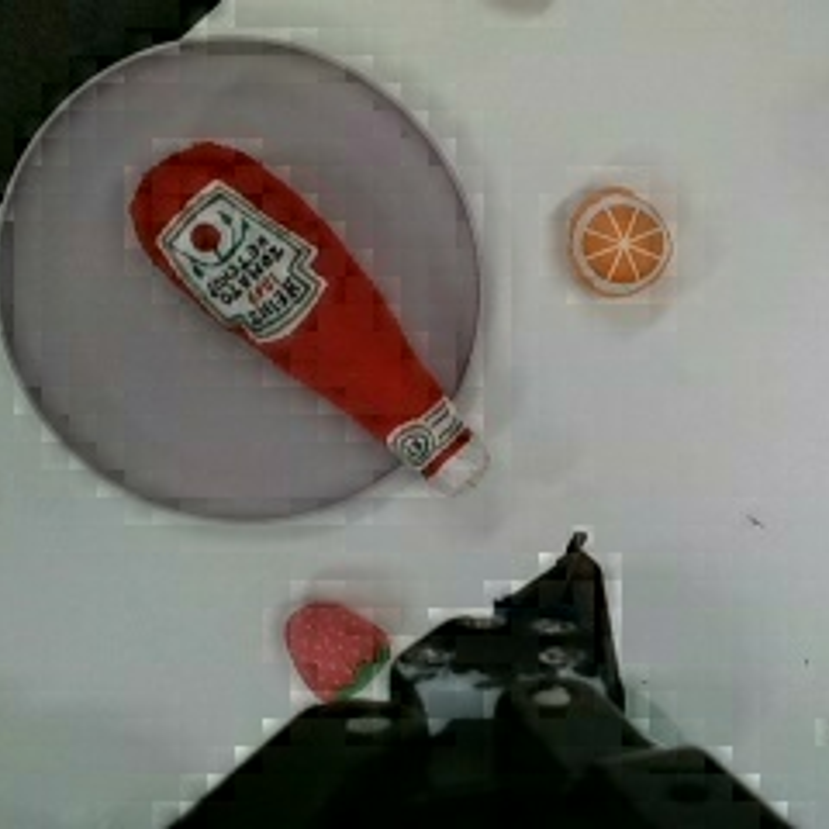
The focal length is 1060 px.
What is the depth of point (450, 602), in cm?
55.6
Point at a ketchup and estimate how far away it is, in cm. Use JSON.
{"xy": [302, 316], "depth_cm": 49.5}
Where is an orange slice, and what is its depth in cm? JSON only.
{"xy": [620, 243], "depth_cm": 54.4}
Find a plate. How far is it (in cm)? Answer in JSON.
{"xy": [105, 416], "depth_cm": 54.0}
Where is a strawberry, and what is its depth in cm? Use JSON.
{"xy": [336, 651], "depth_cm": 54.3}
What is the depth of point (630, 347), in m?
0.561
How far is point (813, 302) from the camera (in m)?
0.561
